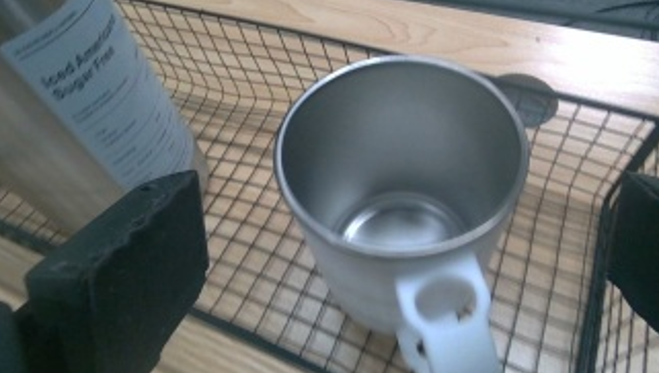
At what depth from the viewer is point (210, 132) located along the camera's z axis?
310 millimetres

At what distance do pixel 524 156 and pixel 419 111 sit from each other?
6.1 cm

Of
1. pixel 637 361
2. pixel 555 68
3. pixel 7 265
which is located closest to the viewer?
pixel 637 361

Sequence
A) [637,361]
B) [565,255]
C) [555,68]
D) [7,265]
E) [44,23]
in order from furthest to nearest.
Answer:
[555,68], [7,265], [565,255], [637,361], [44,23]

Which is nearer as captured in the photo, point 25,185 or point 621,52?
point 25,185

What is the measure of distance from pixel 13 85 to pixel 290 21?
23.7 centimetres

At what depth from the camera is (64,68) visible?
0.571 ft

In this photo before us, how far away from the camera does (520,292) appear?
0.22 m

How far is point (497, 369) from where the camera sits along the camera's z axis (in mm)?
126

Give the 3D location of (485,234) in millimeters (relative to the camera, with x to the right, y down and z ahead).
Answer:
(46, 14, 128)

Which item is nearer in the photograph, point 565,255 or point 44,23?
point 44,23

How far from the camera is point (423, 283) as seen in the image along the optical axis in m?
0.13

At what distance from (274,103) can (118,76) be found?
131 mm

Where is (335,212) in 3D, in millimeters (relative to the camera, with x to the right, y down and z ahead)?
(3, 12, 211)

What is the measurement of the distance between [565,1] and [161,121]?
1441mm

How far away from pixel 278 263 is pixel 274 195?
44mm

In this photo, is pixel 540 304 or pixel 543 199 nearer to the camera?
pixel 540 304

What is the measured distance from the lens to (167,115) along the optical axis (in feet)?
0.77

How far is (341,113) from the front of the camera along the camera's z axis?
0.612 ft

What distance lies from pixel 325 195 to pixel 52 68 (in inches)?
4.54

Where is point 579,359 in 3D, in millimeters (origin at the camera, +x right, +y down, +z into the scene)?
(113, 78, 195)

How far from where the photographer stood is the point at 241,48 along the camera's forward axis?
35.7 cm

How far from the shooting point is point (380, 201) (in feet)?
0.73
